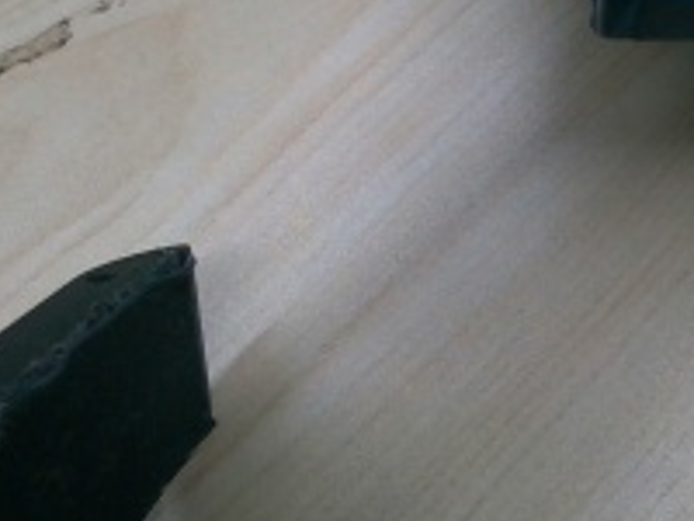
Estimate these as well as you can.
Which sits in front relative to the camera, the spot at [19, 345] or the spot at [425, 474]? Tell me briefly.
The spot at [19, 345] sits closer.
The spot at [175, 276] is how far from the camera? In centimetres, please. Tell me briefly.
It's 8.0 centimetres away.
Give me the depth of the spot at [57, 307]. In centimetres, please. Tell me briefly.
7.4 centimetres.
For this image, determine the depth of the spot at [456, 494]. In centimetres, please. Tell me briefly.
It's about 9.1 centimetres away.
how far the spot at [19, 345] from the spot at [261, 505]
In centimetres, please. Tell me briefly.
It comes to 3.9 centimetres.
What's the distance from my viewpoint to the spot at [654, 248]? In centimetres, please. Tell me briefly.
Maybe 9.9 centimetres.
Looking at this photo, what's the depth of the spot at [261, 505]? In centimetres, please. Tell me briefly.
Around 9.5 centimetres.
